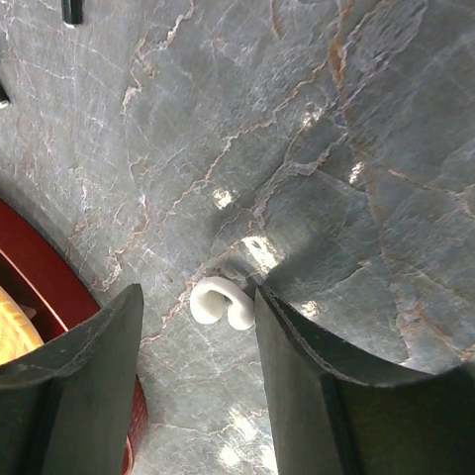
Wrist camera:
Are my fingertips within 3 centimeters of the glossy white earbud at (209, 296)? yes
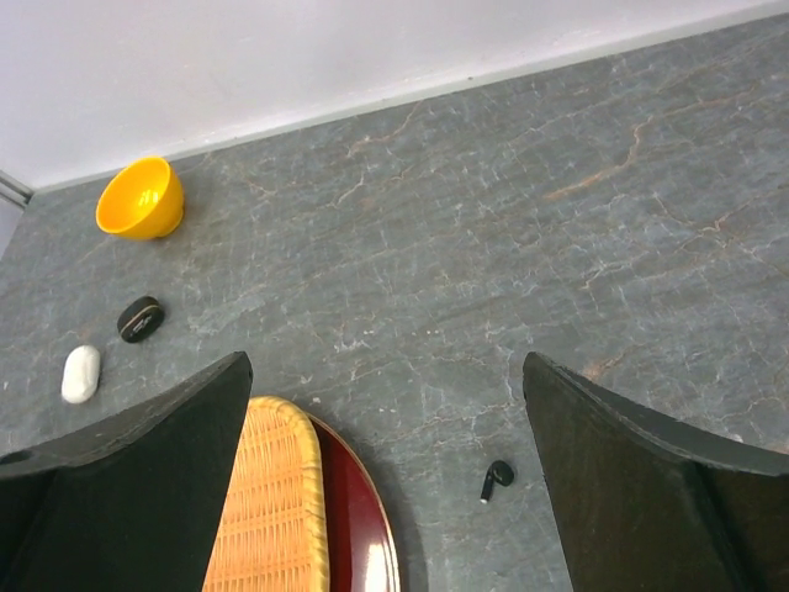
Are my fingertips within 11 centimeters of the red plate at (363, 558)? no
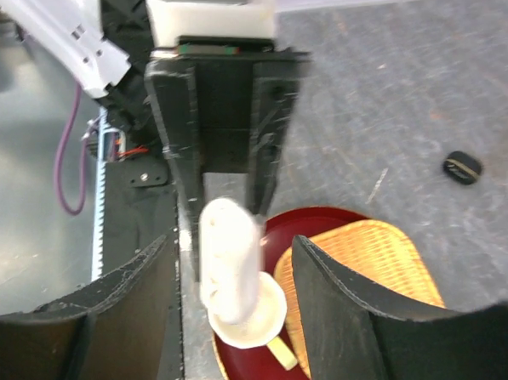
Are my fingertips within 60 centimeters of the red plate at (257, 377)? yes
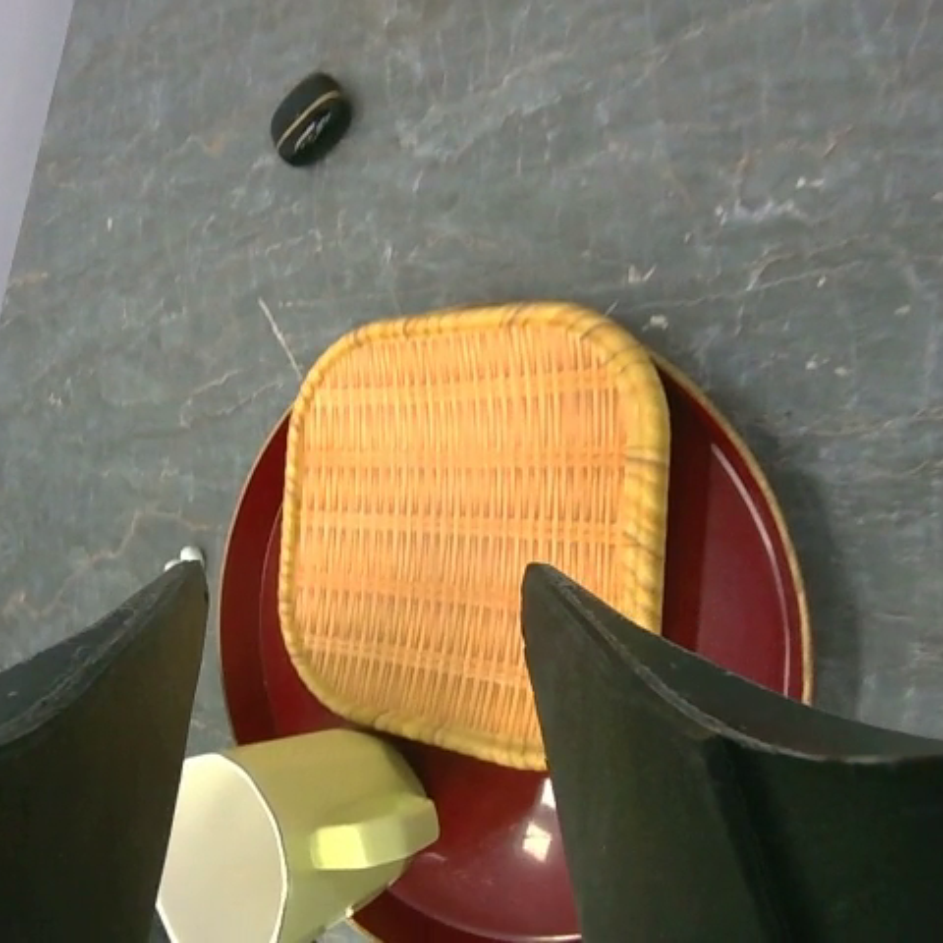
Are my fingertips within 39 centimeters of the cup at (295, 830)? yes
